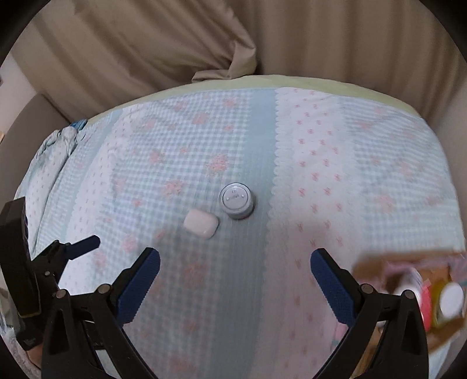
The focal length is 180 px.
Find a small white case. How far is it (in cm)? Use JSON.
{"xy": [201, 223], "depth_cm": 29.9}
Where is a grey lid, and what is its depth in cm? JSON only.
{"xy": [236, 201], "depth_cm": 27.5}
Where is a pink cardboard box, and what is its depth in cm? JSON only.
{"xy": [379, 262], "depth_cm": 20.7}
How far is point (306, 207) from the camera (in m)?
0.281
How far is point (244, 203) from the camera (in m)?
0.271
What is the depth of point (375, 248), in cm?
22.0
